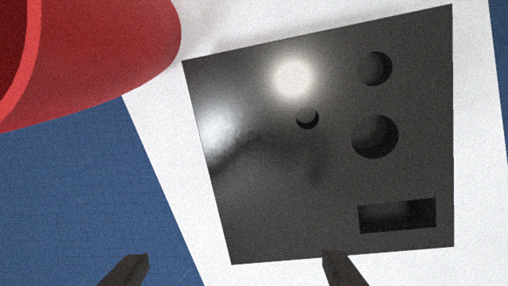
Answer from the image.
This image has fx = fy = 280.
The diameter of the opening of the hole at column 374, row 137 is 1 inch.
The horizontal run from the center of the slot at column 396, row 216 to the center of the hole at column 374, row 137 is 2 inches.
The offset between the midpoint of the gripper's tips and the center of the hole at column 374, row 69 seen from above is 4 inches.
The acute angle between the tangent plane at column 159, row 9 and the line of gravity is 7°.
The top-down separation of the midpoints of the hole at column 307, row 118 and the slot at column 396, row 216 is 3 inches.
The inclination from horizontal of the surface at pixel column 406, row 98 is 0°.
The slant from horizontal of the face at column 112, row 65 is 88°.
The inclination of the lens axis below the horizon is 73°.
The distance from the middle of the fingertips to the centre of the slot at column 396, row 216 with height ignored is 3 inches.
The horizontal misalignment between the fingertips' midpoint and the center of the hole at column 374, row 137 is 3 inches.
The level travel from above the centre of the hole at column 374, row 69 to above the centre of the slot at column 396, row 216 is 3 inches.
